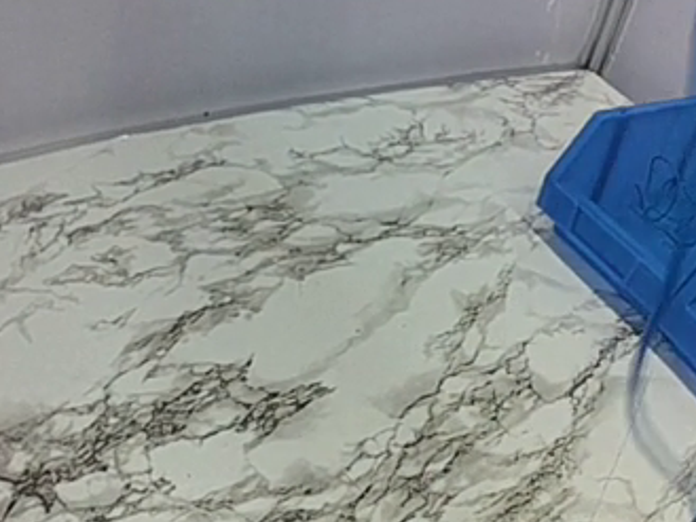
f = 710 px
The direct distance between the surface at (142, 440) and the surface at (282, 235) works out to 21.0 cm.
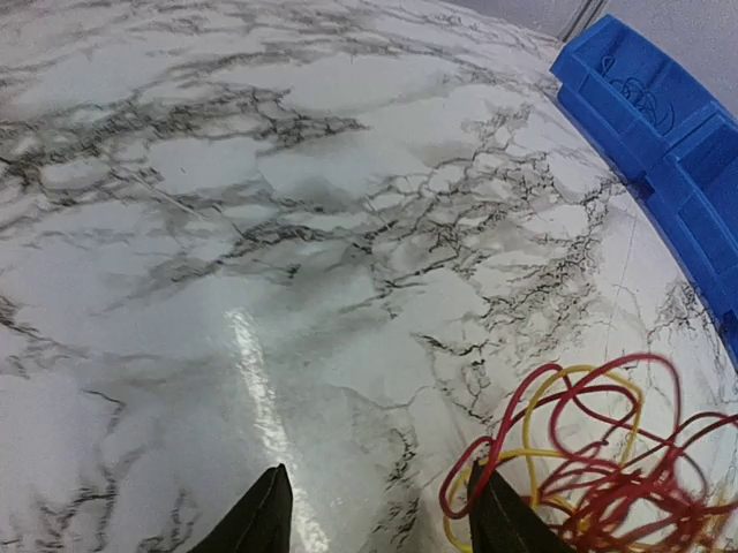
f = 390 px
The direct distance between the surface at (486, 197) and the surface at (461, 349) works out to 10.2 cm.
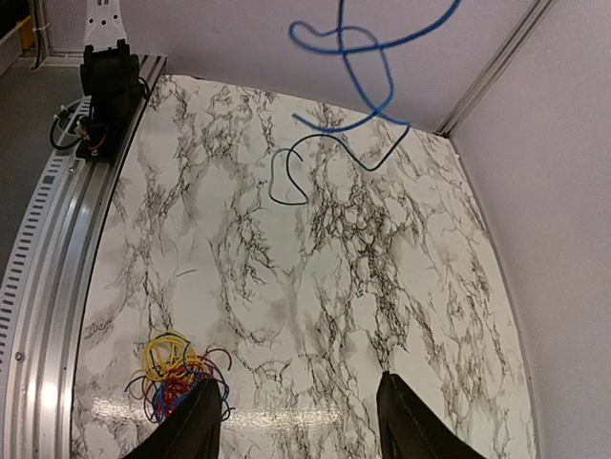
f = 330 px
The direct distance between the surface at (477, 44) and the surface at (283, 295) works out to 69.9 cm.
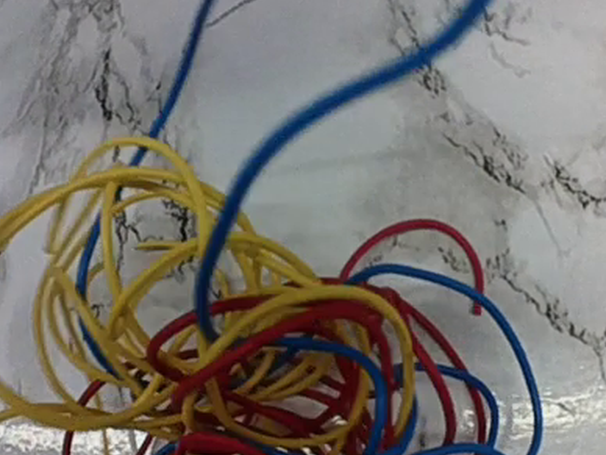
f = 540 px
The direct distance between the surface at (444, 252) and the surface at (30, 260) works out to 12.3 cm.
